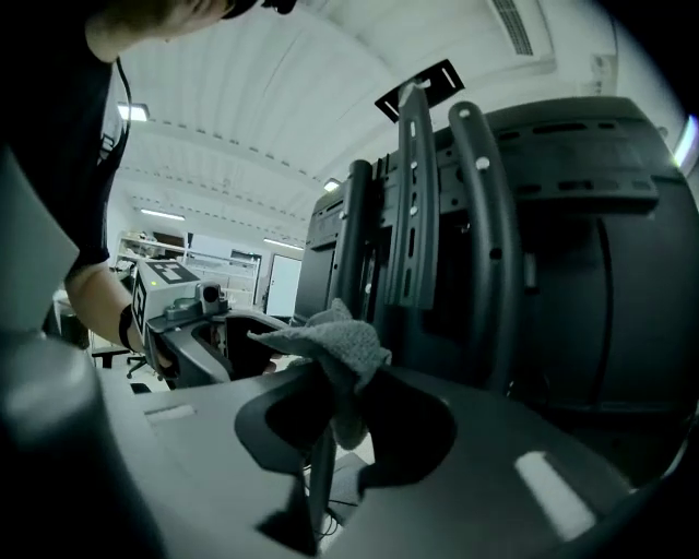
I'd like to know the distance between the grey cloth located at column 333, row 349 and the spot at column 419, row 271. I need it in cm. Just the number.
16.2
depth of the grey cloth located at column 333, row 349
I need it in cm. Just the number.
8.3
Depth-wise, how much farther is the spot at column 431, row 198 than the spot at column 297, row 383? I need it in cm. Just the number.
13.7
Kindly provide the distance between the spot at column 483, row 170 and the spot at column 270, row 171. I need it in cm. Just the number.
248.0
